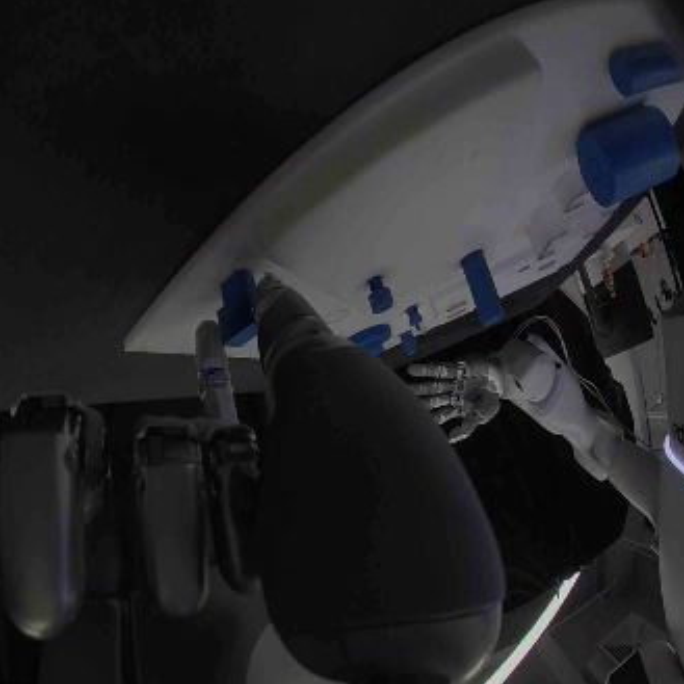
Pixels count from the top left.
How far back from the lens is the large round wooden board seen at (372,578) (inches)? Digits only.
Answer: Not found
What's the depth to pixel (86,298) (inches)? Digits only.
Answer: 3.6
